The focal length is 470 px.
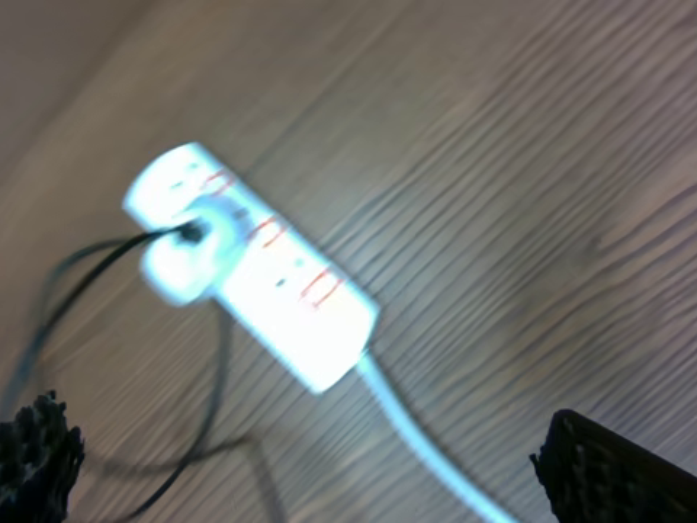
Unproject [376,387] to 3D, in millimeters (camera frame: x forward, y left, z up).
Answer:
(324, -19, -86)

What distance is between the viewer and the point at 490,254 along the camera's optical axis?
1.036 ft

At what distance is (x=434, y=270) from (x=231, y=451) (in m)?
0.20

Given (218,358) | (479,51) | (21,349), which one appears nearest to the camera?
(479,51)

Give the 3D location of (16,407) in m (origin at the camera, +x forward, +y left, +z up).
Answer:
(0.383, 0.284, -0.125)

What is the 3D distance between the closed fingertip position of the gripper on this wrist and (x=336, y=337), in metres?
0.21

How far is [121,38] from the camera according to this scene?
379 millimetres

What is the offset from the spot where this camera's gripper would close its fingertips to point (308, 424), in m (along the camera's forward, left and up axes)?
(0.238, 0.022, -0.081)

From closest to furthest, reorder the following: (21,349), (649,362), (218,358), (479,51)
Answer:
(649,362) < (479,51) < (218,358) < (21,349)

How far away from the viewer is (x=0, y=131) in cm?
40.2

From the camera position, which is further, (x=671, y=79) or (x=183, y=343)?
(x=183, y=343)

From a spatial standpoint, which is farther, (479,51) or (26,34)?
(26,34)

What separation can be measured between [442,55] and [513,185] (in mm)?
103

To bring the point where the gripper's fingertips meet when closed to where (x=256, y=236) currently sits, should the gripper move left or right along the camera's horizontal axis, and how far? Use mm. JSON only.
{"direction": "left", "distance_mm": 57}

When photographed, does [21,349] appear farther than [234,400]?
Yes

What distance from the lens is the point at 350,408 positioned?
0.33m

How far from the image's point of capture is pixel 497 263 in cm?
31.5

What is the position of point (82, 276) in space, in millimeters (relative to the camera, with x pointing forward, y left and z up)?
(377, 221, -13)

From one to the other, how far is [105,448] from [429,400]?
258 millimetres

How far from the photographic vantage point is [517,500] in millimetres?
303

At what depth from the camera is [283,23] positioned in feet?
1.16

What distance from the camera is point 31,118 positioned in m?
0.39

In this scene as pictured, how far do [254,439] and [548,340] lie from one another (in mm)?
212

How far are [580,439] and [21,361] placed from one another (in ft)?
1.45

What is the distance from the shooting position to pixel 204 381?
35.0 centimetres

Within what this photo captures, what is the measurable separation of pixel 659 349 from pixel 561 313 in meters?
0.06

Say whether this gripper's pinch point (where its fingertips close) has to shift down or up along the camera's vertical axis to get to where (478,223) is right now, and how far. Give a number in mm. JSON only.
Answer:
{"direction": "up", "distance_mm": 60}
